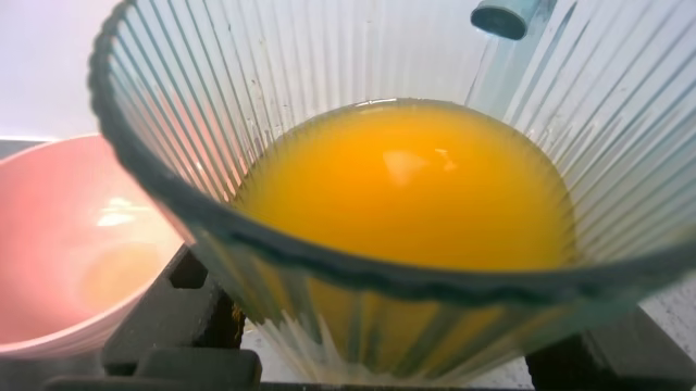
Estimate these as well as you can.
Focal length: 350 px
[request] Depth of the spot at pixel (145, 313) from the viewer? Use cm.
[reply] 7.0 cm.
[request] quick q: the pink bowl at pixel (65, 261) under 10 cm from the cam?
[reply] No.
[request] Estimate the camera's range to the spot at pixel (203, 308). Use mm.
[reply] 73 mm.
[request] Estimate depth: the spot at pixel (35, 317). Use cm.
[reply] 20.8 cm.
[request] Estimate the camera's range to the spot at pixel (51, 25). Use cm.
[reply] 27.2 cm.
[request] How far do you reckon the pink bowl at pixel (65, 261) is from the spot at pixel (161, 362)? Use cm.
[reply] 23.8 cm.
